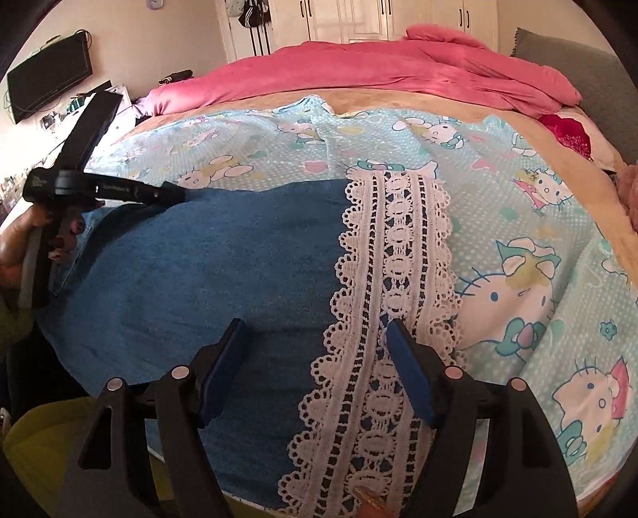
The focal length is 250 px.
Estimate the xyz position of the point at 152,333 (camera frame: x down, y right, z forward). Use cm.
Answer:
(4.5, -10.2, 12.3)

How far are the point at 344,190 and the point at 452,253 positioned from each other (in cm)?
8.9

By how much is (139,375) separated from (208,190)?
0.180 m

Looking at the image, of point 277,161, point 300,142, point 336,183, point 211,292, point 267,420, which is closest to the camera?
point 267,420

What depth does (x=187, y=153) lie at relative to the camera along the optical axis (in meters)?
0.350

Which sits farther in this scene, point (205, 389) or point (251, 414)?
point (251, 414)

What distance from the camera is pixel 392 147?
0.889 ft

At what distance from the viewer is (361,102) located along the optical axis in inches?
17.62

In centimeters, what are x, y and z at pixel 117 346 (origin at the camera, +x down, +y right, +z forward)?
(5.7, -13.5, 11.7)

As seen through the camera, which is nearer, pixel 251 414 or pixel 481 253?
pixel 251 414

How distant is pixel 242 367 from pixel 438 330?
0.325 feet

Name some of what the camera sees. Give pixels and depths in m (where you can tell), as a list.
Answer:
- grey headboard (578,64)
- pink duvet (379,68): 0.551 m
- white lace hem band (395,279)
- Hello Kitty sheet (518,223): 0.164 m
- wall TV (48,76)

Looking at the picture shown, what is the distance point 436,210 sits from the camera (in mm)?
145

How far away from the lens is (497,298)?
0.120 meters

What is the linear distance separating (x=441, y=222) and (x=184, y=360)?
17.2 centimetres

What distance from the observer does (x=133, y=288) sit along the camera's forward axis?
0.147m

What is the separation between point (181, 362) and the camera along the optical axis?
110 mm

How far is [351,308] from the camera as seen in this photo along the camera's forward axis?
121 mm
